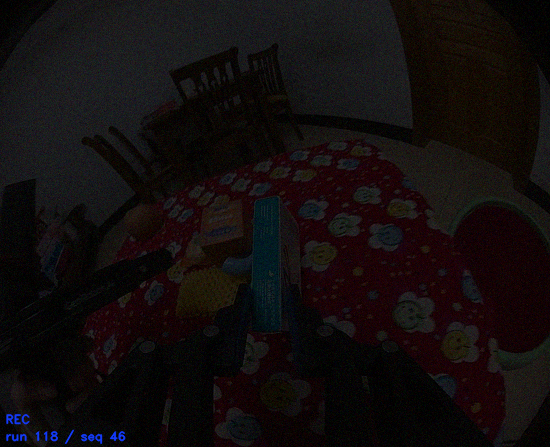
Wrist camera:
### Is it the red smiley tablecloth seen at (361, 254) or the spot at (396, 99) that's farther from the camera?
The spot at (396, 99).

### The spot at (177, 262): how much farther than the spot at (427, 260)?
121 mm.

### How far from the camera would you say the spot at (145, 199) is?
1189 mm.

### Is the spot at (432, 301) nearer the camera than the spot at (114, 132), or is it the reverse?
The spot at (432, 301).

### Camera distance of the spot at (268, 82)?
1486 mm.

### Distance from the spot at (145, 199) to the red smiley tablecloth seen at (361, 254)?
1364 mm.

